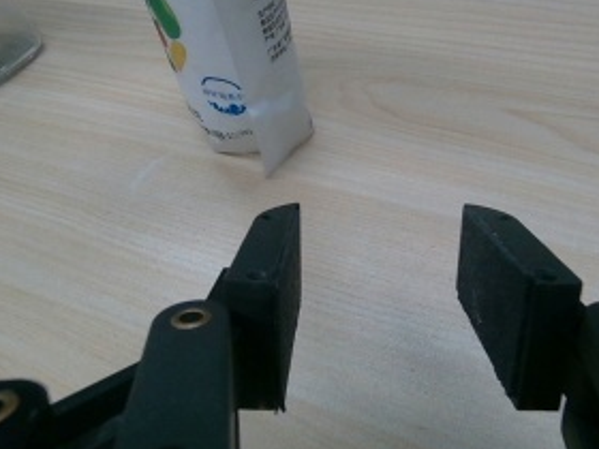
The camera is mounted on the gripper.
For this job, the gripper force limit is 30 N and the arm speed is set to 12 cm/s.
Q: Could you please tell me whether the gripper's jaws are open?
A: Yes, they are open.
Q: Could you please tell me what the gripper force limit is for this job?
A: 30 N.
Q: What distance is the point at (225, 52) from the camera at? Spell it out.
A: Fifteen centimetres.
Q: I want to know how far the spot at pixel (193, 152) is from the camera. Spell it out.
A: Twenty-one centimetres.
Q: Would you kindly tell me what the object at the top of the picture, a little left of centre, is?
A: It is a white package or carton with printed text and colourful markings.
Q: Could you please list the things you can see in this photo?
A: Gripper jaws, a white printed package, a wooden-looking surface, and part of a clear or grey object.
